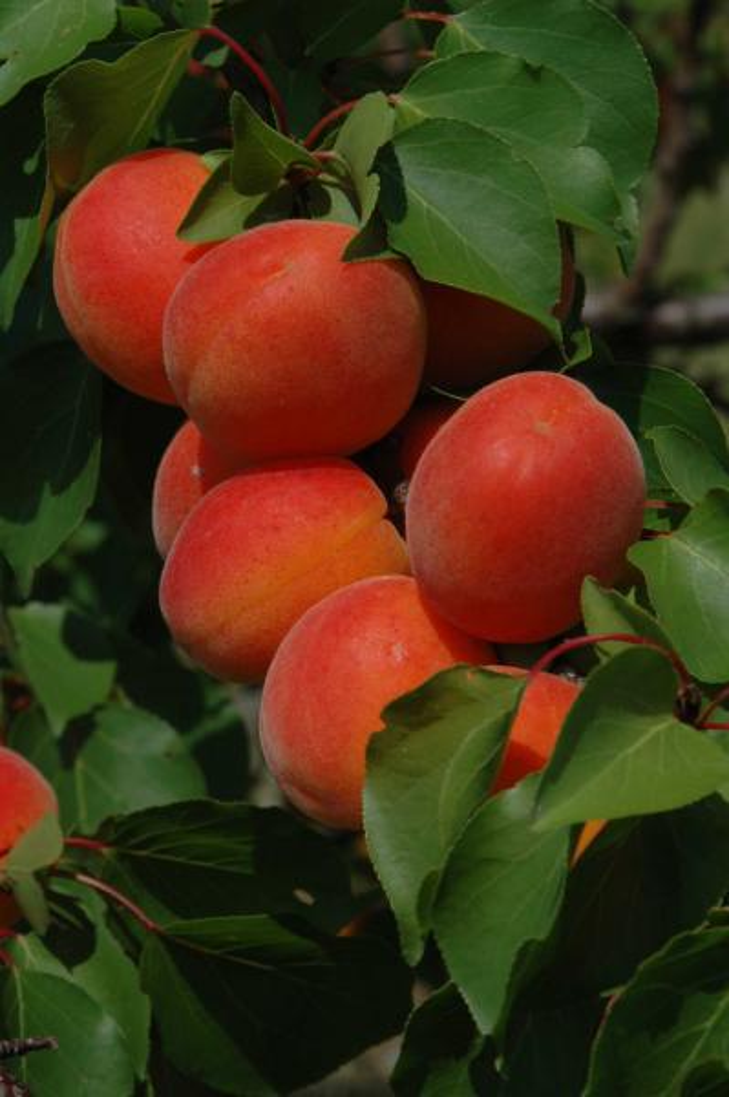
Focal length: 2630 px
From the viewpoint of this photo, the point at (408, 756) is 48.7 cm away.
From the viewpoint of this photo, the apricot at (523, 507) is 50.5 cm away.
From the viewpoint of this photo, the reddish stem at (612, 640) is 48.9 cm away.
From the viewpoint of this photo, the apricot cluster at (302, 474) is 54.6 cm away.
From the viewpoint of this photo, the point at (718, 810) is 49.3 cm away.
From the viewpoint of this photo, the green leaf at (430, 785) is 48.9 cm away.
